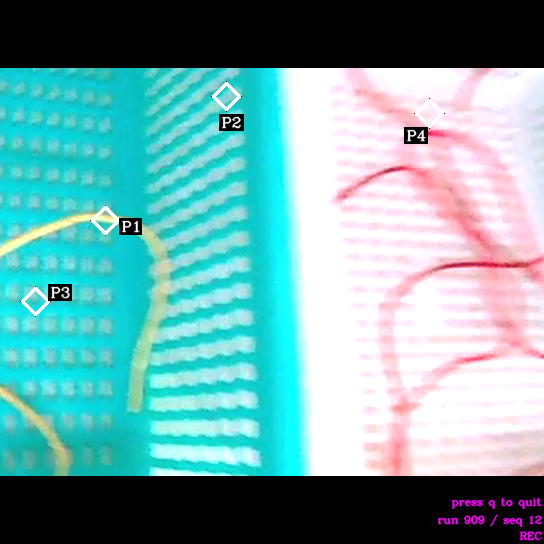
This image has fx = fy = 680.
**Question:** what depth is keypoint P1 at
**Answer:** approx. 12.9 inches

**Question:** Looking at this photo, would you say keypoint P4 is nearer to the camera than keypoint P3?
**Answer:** nope

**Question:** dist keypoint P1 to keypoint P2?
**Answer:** approx. 3.5 inches

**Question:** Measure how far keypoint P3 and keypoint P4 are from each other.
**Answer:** approx. 10.8 inches

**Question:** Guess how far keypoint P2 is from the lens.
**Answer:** approx. 11.3 inches

